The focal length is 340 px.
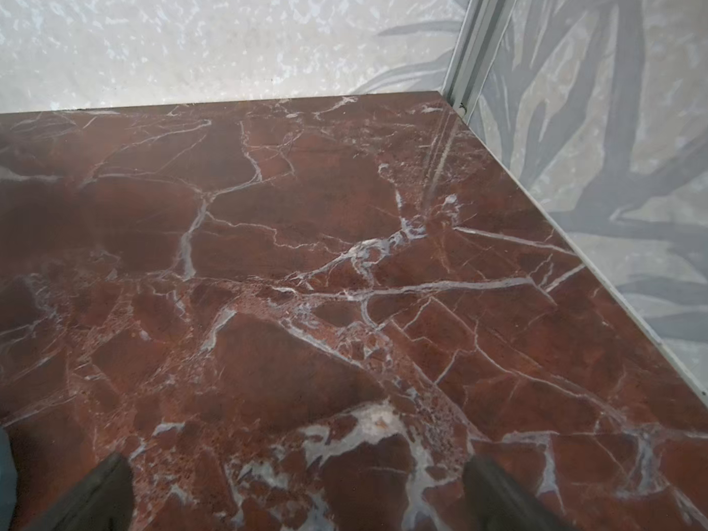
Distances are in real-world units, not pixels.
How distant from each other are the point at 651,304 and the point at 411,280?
7.80 inches

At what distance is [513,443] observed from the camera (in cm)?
18.2

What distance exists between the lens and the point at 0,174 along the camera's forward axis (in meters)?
0.24

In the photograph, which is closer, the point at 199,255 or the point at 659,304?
the point at 199,255

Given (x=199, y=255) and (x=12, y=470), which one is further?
(x=199, y=255)

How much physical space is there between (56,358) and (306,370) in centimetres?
13.8

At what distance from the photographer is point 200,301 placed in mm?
200

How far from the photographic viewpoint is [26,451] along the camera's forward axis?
0.14m

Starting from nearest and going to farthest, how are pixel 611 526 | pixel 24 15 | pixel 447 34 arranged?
1. pixel 611 526
2. pixel 24 15
3. pixel 447 34

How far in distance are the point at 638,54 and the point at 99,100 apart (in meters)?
0.49

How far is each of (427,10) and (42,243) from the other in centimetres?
43.1

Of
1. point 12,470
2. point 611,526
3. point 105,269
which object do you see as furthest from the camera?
point 105,269

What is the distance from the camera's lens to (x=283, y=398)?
0.17 metres

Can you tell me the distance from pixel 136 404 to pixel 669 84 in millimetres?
394

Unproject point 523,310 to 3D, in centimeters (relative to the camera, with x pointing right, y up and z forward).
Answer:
(10.3, -2.6, 23.6)

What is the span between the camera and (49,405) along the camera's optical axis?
0.485 ft

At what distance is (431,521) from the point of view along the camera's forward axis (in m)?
0.15

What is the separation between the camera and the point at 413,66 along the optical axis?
17.30 inches

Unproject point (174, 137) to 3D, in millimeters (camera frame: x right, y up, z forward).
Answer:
(-171, 113, 302)

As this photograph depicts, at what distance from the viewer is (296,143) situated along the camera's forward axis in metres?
0.32

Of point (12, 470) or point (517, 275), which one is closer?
point (12, 470)

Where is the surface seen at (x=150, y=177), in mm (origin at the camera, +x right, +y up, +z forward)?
(-171, 69, 265)

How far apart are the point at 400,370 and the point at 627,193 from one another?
0.24 meters
